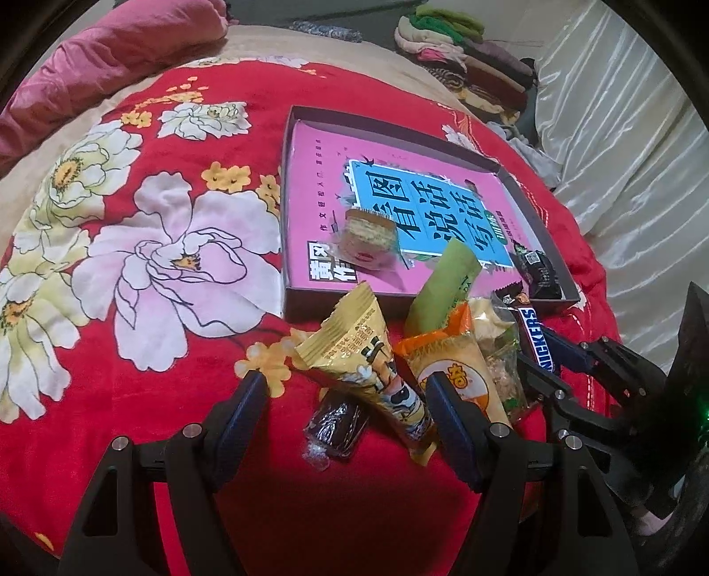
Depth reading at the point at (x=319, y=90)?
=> Approximately 33.8 centimetres
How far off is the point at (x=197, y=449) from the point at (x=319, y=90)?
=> Approximately 47.2 centimetres
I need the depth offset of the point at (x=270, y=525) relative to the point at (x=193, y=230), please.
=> Approximately -6.9 centimetres
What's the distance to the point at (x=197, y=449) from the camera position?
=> Approximately 6.4 centimetres
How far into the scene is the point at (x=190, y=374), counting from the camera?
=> Approximately 11.1 centimetres
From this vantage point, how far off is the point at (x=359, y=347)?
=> Approximately 10.3 centimetres
